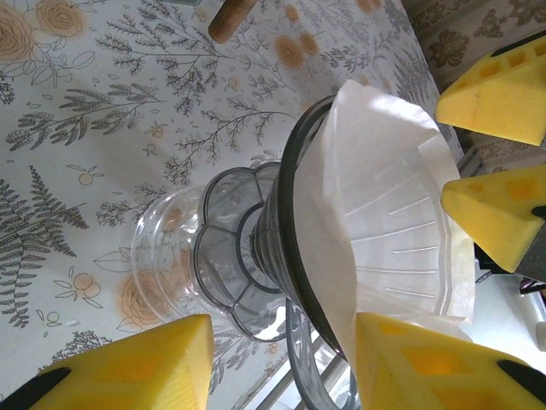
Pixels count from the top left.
the spot at pixel x=279, y=189 range from camera: 0.10 m
distance the spot at pixel x=52, y=232 to the spot at pixel x=205, y=90: 0.17 m
viewer distance to the spot at pixel x=14, y=64: 0.21 m
